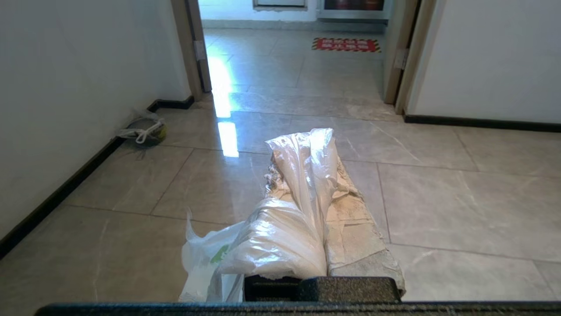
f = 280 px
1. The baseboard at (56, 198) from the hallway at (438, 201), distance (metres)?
Close to 1.410m.
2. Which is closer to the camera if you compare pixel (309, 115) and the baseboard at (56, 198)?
The baseboard at (56, 198).
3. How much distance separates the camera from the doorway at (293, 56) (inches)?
Around 92.9in.
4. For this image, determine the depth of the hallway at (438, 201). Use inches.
Roughly 40.8in.
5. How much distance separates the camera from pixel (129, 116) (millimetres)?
Looks like 1412mm.
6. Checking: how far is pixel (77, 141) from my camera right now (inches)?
44.0in from the camera.
